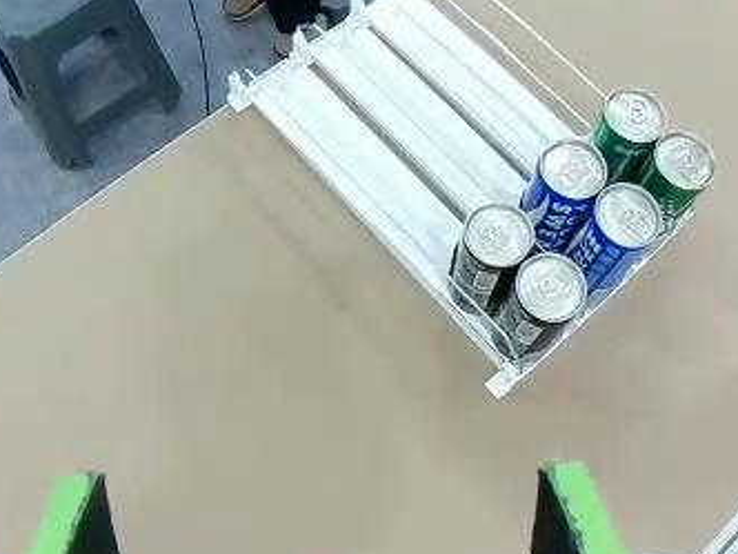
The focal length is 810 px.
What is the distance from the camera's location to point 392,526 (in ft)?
2.031

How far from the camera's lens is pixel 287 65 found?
76.2 centimetres

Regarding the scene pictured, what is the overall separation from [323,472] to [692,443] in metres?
0.316

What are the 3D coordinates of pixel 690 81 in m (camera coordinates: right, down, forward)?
(0.339, -0.201, 0.777)

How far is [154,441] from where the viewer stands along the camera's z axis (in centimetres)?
63.5

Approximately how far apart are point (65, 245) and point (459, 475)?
0.402 m

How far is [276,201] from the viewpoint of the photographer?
2.346 feet

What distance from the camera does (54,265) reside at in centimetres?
68.8

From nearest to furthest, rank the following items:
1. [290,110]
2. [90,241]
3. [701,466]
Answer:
[701,466] → [90,241] → [290,110]

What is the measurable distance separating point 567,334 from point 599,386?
0.052 m

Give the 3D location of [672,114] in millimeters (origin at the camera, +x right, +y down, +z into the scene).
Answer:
(309, -161, 761)

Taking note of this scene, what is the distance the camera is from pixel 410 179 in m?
0.721

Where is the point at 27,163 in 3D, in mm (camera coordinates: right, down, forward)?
(-784, -256, 1715)

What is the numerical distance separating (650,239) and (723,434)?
0.219 meters

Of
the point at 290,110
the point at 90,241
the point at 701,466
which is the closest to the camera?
the point at 701,466

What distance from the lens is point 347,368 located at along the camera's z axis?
66.4 cm

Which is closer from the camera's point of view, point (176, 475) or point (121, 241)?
point (176, 475)

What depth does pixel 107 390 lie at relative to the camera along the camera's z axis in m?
0.649

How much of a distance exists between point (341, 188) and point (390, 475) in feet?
0.841

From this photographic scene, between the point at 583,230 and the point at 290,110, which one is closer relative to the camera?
the point at 583,230

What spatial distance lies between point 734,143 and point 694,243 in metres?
0.130

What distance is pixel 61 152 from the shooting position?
5.439ft

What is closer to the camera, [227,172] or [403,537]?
[403,537]
